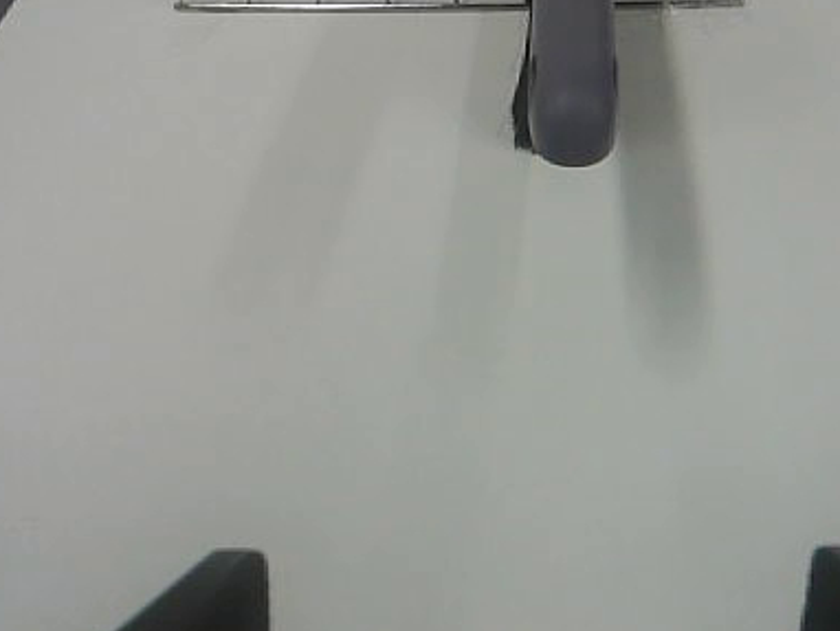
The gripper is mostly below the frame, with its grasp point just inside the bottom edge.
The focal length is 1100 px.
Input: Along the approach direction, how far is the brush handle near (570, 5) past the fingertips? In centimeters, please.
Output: approx. 27.2 cm
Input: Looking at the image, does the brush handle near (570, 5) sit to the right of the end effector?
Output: yes
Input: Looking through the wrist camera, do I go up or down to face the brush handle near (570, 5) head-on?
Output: up
